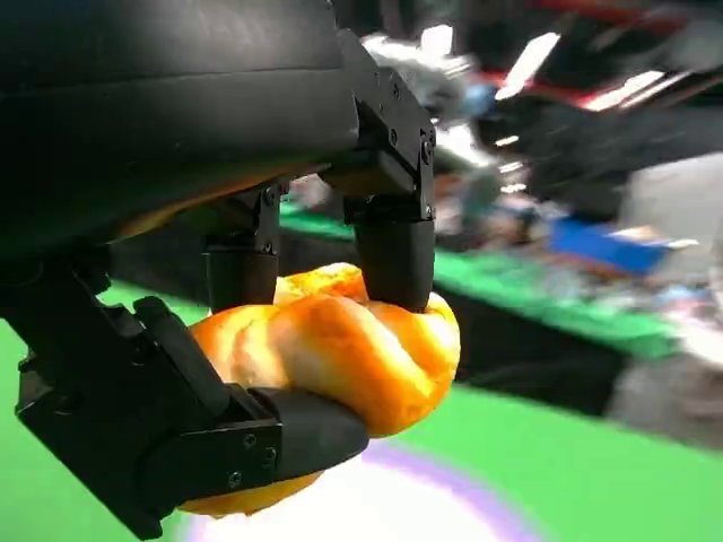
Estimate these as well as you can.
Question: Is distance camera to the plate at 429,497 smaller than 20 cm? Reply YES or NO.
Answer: NO

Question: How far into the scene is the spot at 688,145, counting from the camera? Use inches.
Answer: About 77.4 in from the camera.

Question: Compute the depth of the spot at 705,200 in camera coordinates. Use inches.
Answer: It's about 46.8 in away.

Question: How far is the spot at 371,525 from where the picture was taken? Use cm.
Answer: Approximately 26.3 cm.

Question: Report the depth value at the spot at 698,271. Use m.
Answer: Approximately 1.126 m.

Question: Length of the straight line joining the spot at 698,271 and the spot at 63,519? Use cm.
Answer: About 135.4 cm.

